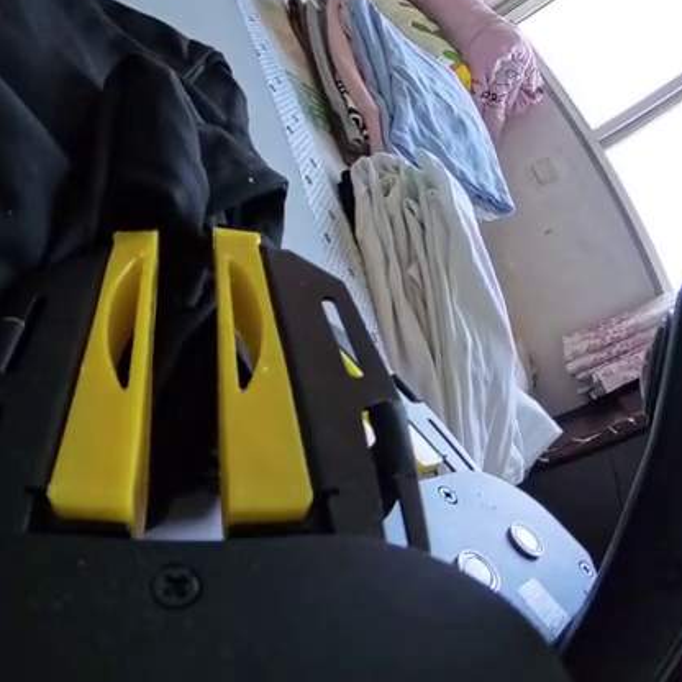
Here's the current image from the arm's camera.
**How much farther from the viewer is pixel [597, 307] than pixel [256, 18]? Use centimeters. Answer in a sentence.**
The gap is 120 cm.

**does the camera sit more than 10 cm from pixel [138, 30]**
Yes

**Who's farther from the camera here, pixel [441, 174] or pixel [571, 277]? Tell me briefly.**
Pixel [571, 277].

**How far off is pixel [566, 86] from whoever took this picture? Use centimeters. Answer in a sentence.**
The camera is 197 cm from pixel [566, 86].

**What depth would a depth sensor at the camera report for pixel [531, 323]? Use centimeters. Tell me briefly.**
Estimated at 190 cm.

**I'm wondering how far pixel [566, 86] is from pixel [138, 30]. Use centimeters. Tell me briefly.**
Estimated: 239 cm.

